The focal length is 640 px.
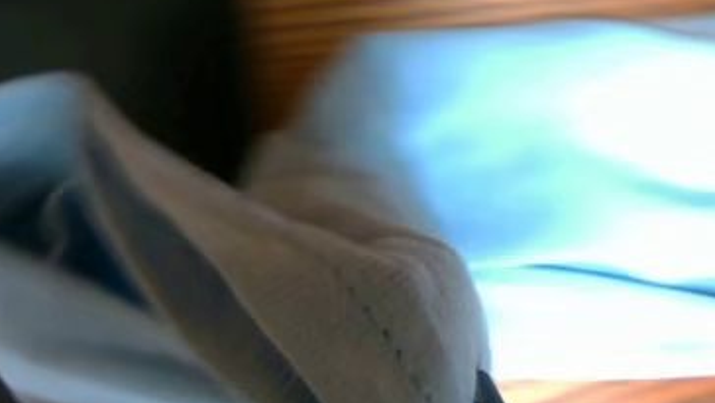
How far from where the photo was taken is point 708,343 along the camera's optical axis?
23.2 centimetres

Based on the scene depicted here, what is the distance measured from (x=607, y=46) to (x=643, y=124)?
0.029 meters

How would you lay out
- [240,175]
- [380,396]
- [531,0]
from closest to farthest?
[380,396], [531,0], [240,175]

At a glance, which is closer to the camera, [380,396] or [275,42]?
[380,396]

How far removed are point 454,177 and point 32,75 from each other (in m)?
0.137

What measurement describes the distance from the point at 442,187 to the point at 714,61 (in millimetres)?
98

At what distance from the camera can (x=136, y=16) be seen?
0.661 ft

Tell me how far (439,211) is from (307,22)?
0.074m

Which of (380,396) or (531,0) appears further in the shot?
(531,0)

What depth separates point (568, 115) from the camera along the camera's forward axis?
0.661ft

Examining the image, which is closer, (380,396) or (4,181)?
(380,396)

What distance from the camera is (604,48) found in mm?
196

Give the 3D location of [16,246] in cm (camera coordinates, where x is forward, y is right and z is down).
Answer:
(21.6, -10.5, 1.4)

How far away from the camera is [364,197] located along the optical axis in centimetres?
20.3

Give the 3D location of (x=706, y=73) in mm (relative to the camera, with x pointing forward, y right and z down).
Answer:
(195, 115, -42)

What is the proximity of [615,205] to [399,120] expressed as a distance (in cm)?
8.0

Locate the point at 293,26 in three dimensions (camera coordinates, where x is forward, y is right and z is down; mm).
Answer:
(206, -20, -56)

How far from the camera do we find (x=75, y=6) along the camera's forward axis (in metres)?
0.202

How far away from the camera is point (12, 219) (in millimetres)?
216

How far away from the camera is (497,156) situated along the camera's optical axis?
206mm

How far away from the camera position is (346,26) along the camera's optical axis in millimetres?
204

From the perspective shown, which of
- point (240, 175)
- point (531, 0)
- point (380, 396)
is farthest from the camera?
point (240, 175)

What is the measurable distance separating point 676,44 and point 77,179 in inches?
7.66
